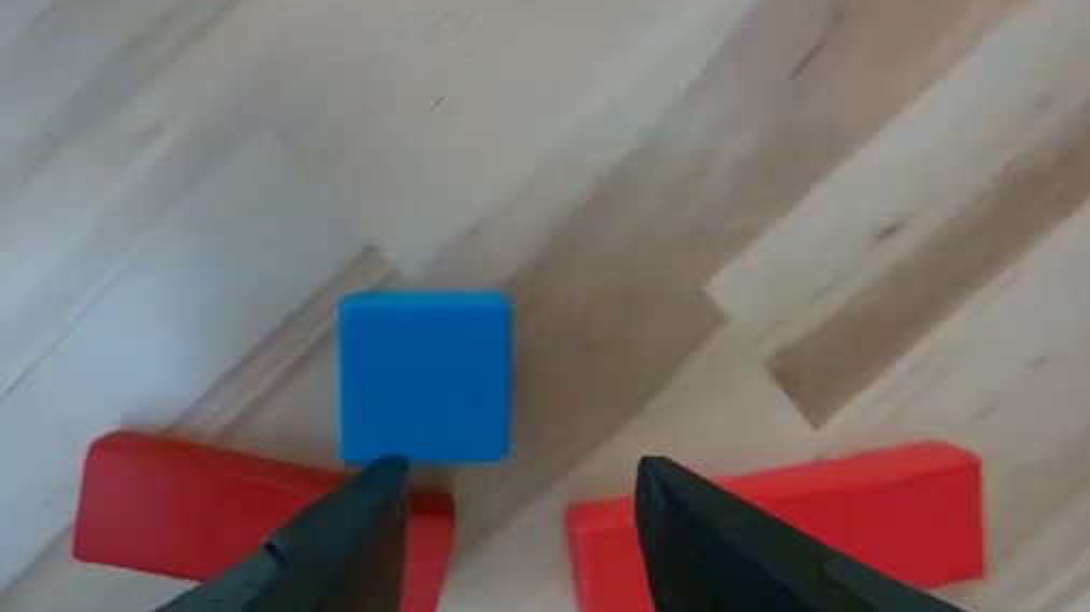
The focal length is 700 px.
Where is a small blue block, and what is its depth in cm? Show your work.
Position in the image: (425, 339)
Edges: (425, 291), (425, 462)
Apparent size = 462 - 291 = 171 px
Physical size ~ 3.2 cm
Distance = focal length * physical size / apparent size = 700 * 3.2 / 171 = 13.1 cm
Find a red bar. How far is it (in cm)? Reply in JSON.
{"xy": [186, 503], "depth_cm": 13.7}
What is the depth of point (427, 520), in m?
0.141
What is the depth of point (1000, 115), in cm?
14.8
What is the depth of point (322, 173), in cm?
14.0
